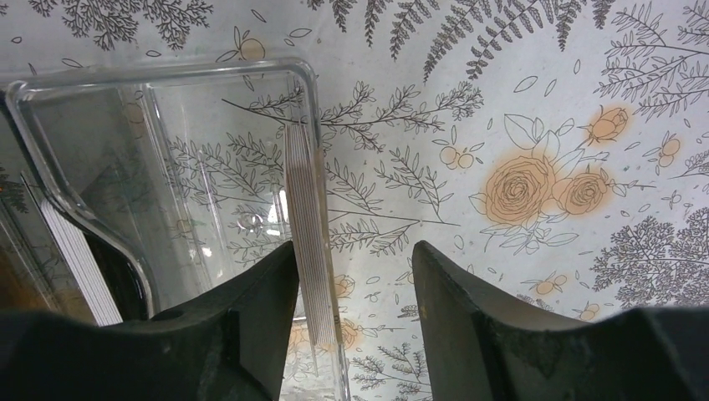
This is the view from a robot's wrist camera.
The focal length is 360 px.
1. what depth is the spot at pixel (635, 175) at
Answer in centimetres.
20.6 centimetres
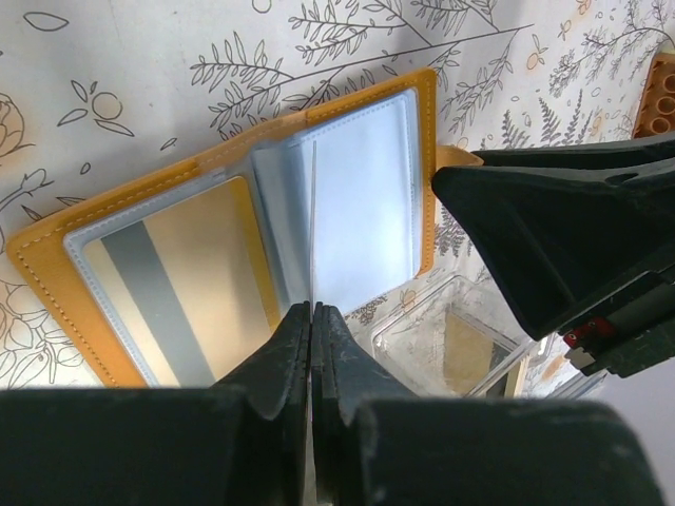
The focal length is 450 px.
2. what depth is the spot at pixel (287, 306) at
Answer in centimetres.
19.2 centimetres
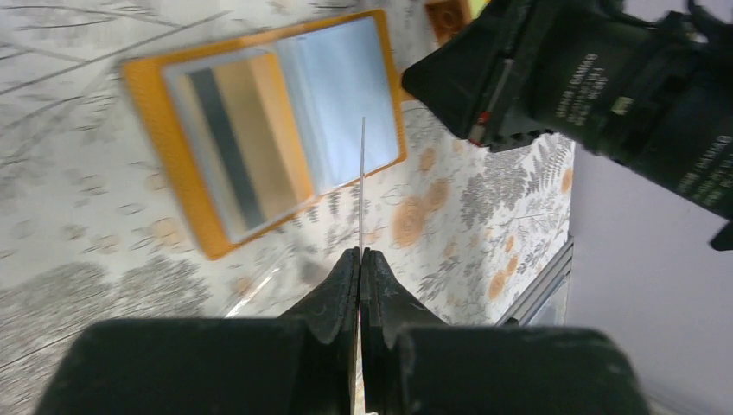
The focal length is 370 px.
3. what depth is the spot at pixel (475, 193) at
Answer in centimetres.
39.2 centimetres
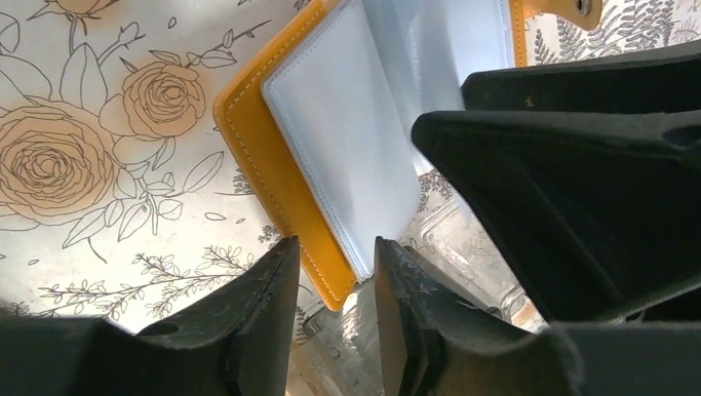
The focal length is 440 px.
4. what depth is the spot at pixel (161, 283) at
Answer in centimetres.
17.8 centimetres
